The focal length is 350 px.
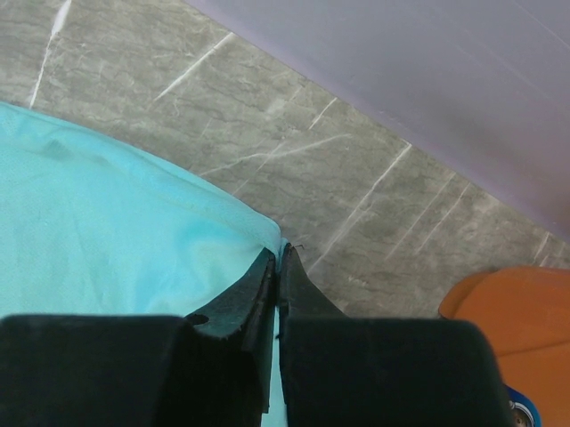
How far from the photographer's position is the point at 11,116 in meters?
0.188

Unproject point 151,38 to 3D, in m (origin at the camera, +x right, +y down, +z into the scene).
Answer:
(-0.086, -0.106, 0.212)

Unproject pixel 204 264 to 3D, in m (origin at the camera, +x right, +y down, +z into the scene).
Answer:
(-0.052, 0.031, 0.207)

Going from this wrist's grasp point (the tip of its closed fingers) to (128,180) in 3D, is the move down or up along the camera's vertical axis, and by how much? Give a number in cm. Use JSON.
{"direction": "up", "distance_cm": 3.6}

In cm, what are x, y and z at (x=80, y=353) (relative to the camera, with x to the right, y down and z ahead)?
(-1.9, 1.3, 3.2)

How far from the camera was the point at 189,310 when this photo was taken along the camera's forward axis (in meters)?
0.211

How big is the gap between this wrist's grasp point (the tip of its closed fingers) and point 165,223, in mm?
88

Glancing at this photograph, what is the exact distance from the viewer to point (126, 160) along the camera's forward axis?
19.7 centimetres

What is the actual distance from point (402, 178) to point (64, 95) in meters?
0.227

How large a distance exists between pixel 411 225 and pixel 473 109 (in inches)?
3.69

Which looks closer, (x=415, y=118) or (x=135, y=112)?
(x=135, y=112)

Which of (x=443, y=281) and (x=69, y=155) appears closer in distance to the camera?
(x=69, y=155)

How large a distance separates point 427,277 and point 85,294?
236mm

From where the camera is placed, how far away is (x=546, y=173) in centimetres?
24.2

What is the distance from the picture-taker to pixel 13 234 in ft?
0.627

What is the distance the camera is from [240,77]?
228 mm

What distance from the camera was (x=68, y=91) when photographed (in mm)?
199

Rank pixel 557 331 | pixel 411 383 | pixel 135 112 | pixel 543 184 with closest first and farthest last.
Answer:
pixel 411 383 < pixel 557 331 < pixel 135 112 < pixel 543 184

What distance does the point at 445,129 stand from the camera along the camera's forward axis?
0.797 ft

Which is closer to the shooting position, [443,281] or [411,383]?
[411,383]

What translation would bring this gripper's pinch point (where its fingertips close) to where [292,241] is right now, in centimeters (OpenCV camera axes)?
(0.6, 0.2, 9.1)

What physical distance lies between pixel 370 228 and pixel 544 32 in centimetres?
15.0

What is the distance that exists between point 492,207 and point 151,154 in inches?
10.48

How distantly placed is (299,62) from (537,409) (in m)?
0.240

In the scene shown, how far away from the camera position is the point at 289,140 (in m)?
0.238

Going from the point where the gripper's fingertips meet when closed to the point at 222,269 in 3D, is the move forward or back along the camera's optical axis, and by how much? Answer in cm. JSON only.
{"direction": "forward", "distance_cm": 5.9}

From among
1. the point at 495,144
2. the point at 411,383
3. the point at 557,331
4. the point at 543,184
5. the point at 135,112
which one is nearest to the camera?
the point at 411,383
